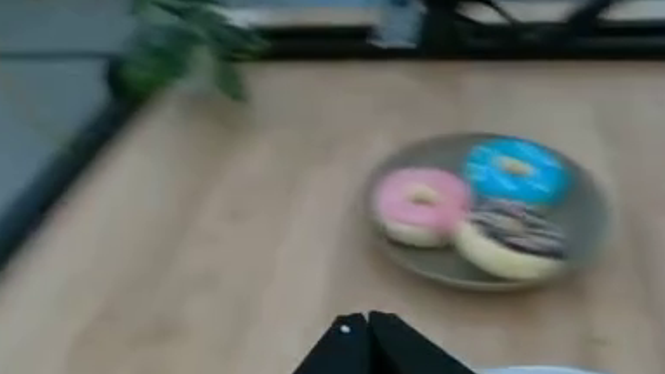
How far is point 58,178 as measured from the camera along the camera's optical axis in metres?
0.58

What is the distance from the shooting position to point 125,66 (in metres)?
0.65

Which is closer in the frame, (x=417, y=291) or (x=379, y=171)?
(x=417, y=291)

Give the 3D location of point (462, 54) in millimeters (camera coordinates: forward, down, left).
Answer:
(729, -165, -163)

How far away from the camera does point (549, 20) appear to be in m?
0.74

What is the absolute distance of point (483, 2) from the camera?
71.4 cm

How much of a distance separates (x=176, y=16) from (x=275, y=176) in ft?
0.78

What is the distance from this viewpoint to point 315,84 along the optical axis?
0.72 metres

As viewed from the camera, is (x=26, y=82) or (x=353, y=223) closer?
(x=353, y=223)

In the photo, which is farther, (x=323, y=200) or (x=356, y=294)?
(x=323, y=200)

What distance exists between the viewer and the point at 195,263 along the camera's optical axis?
19.01 inches

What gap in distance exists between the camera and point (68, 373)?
1.324ft

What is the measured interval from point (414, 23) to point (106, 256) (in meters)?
0.49

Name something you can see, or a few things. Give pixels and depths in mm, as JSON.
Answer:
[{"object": "grey plate", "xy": [587, 223], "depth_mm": 456}]

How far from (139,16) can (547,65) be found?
0.49m

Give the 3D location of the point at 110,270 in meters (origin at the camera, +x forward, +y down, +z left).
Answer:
(0.486, 0.074, 0.198)

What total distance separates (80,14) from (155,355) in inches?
134.91

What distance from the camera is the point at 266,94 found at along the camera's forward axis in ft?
2.31
